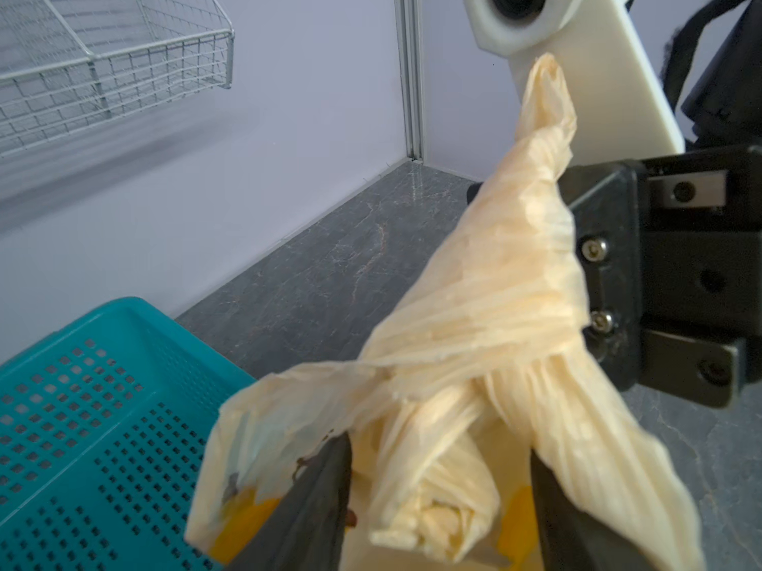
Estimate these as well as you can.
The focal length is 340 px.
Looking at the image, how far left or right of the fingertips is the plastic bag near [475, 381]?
1.0 cm right.
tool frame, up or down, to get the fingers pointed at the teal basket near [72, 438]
Down.
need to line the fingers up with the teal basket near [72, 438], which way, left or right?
Left.
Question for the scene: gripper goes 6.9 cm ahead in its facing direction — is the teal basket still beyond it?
Yes.
